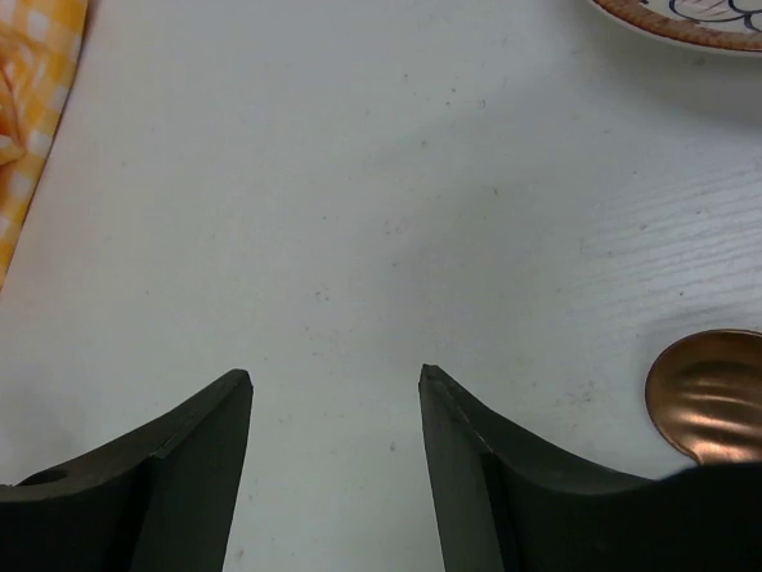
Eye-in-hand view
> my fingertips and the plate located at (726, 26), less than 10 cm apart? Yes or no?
No.
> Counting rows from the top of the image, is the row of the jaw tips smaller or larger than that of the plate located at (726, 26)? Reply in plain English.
The row number is larger for the jaw tips.
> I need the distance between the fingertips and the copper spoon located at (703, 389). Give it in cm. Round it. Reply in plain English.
My estimate: 12 cm.
